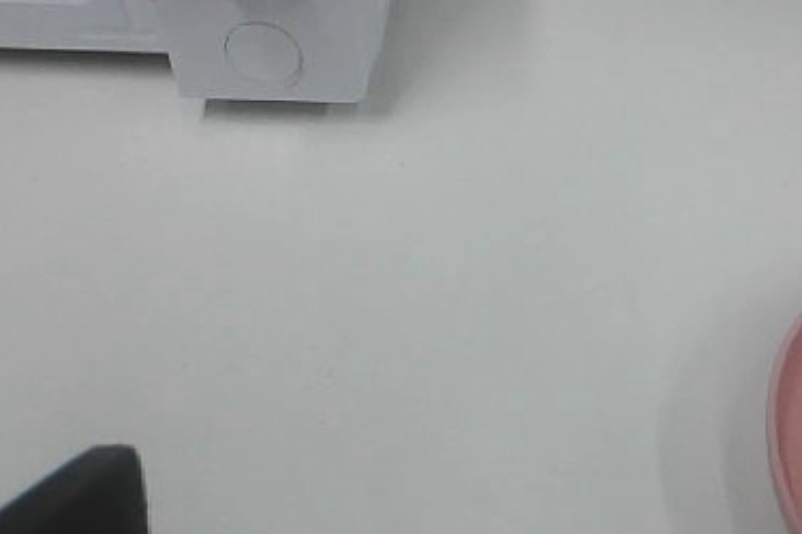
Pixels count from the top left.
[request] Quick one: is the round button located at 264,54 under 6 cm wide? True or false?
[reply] true
